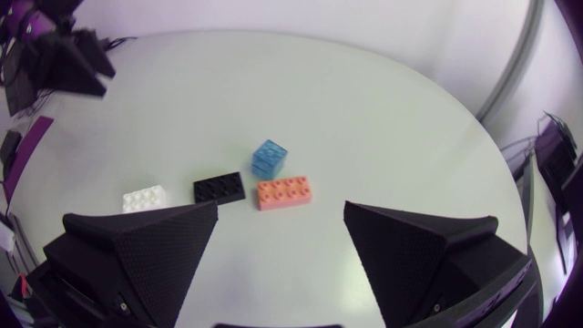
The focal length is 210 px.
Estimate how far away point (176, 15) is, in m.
0.621
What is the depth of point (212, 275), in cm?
19.2
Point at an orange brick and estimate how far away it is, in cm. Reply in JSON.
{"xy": [282, 192], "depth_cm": 24.0}
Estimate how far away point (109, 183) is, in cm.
24.8
